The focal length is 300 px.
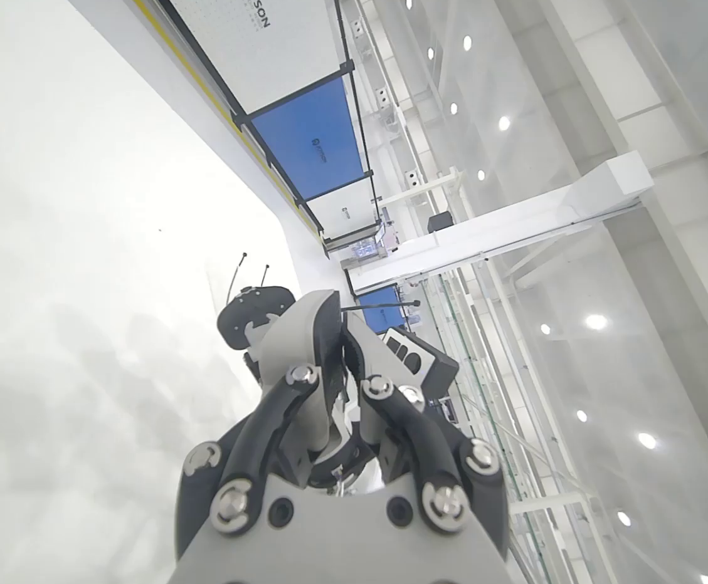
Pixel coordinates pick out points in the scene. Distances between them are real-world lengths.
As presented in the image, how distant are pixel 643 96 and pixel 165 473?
13.409 feet

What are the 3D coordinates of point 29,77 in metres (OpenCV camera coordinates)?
(-0.249, -0.165, 0.207)

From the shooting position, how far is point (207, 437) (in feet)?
0.865

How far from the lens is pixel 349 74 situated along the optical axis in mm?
2003

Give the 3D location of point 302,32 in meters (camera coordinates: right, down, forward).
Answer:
(-0.295, -1.456, 1.670)

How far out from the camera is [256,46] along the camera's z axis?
166.1 cm

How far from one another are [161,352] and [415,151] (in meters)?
6.046

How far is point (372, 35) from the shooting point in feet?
17.474

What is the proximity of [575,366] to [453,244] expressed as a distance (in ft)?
8.338

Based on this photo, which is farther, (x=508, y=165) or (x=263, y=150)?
(x=508, y=165)

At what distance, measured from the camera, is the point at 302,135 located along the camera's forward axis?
2.300 m

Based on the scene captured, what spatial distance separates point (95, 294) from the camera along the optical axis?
206 millimetres

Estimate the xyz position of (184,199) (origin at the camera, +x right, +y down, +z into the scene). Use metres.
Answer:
(-0.216, -0.117, 0.358)

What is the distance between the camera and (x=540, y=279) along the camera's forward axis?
4.359m

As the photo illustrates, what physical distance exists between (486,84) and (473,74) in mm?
319

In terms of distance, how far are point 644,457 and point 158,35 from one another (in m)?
5.708

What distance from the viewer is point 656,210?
256.9cm

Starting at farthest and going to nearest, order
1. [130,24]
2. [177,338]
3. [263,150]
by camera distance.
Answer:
[263,150]
[130,24]
[177,338]

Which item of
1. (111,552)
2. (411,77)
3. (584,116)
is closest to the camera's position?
(111,552)

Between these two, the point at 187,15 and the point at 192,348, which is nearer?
the point at 192,348

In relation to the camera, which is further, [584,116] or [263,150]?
[584,116]

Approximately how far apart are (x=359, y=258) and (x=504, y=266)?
257.1 centimetres

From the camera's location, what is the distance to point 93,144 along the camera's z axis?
9.79 inches
